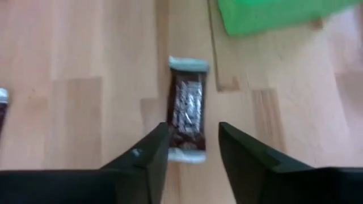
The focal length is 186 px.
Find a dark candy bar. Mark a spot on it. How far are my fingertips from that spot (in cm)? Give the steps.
Where the fingertips would meet: pixel (198, 132), depth ≈ 10.9 cm
Dark candy bar: pixel (186, 118), depth ≈ 12.9 cm
Forward = object depth − fingertip depth = 12.9 − 10.9 = 2.0 cm
Right of the fingertips ≈ -0.6 cm
Down from the fingertips ≈ -0.6 cm
Distance = √(forward² + right² + down²) = √(2.0² + (-0.6)² + (-0.6)²) = 2.2 cm
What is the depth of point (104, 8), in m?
0.156
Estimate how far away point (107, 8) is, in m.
0.156
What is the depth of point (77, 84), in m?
0.144
